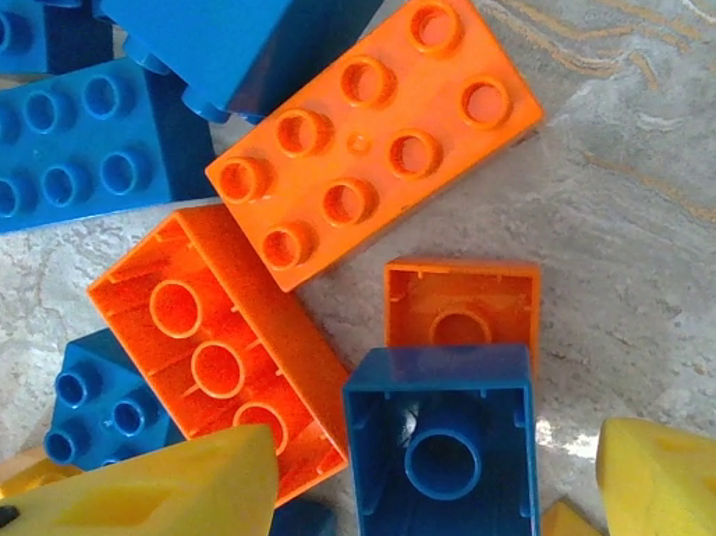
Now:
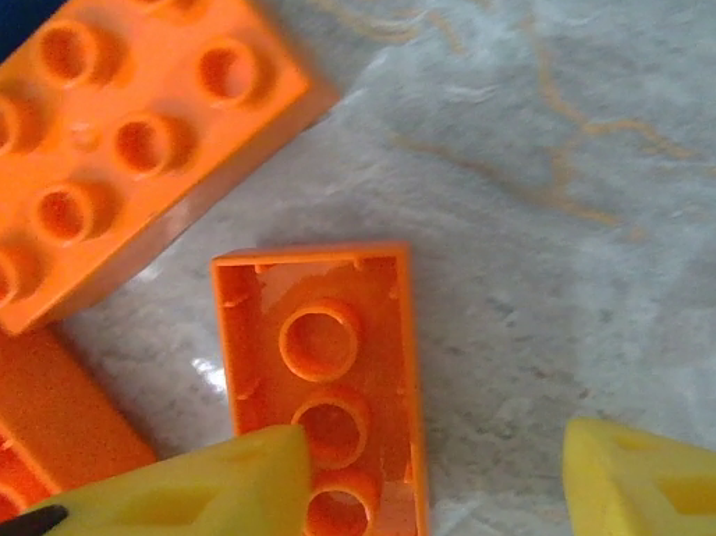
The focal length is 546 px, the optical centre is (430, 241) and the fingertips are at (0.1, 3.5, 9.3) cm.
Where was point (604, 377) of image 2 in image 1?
out of view
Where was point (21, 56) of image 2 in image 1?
[321, 81]
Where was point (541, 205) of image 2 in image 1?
out of view
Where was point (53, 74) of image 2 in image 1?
[345, 96]
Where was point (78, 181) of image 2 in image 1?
[352, 179]
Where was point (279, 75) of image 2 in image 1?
[519, 105]
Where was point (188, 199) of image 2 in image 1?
[428, 199]
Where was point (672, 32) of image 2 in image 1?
out of view
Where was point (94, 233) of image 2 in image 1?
[360, 219]
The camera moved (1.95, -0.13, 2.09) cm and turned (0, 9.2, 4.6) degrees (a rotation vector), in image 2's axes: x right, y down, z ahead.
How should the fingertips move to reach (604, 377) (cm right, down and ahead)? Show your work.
Same point in image 1: out of view, so can't triangulate
Depth ≈ 10.1 cm
Right of the camera = (x − centre x) × depth / focal length = (604 − 430) × 10.1 / 546 = 3.2 cm
Down from the camera = (y − centre y) × depth / focal length = (377 − 241) × 10.1 / 546 = 2.5 cm
From the fingertips = (right, down, depth) − fingertips = (3.2, 2.5, 10.1) − (0.1, 3.5, 9.3) = (3.1, -1.0, 0.8) cm
Is that point where the fingertips would close? maybe
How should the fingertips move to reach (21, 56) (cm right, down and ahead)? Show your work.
Same point in image 1: (321, 81)
Lens distortion: small
Corrected for the turn = (321, 81) rotated by (0, -9.2, -4.6) degrees = (213, 87)
Parallax in x = 213 − 21 = 192 px
Pixels from centre = 213 − 430 = -217 px
Depth = (focal length × move right − pixels from centre × move ahead) / parallax = (546 × 1.95 − (-217) × 2.09) / 192 = (1064.7 − (-453.53)) / 192 = 1518.23 / 192 = 7.9 cm
Right of the camera = (x − centre x) × depth / focal length = (21 − 430) × 7.9 / 546 = -5.9 cm
Down from the camera = (y − centre y) × depth / focal length = (56 − 241) × 7.9 / 546 = -2.7 cm
From the fingertips = (right, down, depth) − fingertips = (-5.9, -2.7, 7.9) − (0.1, 3.5, 9.3) = (-6.0, -6.2, -1.4) cm
Is that point where the fingertips would close? no
